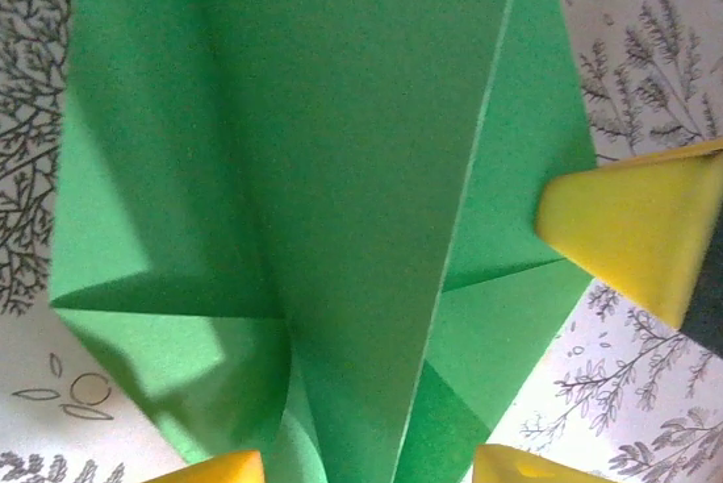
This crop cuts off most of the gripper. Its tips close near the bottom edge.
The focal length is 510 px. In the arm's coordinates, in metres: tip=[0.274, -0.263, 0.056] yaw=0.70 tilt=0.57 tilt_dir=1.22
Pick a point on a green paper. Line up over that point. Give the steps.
Green paper: at (300, 146)
Spot straight below the gripper: (315, 422)
Error right in the image ≈ -0.006 m
Error up in the image ≈ 0.058 m
Image right, in the arm's axes = (cos(yaw), sin(yaw)) = (cos(0.70), sin(0.70)) = (0.765, 0.644)
Image up, in the arm's axes = (-sin(yaw), cos(yaw)) = (-0.644, 0.765)
Move = error right * image right + error up * image up = -0.006 * (0.765, 0.644) + 0.058 * (-0.644, 0.765) = (-0.042, 0.041) m
Goal = tip + move = (0.274, -0.263) + (-0.042, 0.041) = (0.232, -0.222) m
Distance to move = sqrt((-0.042)^2 + 0.041^2) = 0.059 m
Already lined up (within 0.02 m)? 0.059 >= 0.02, so no
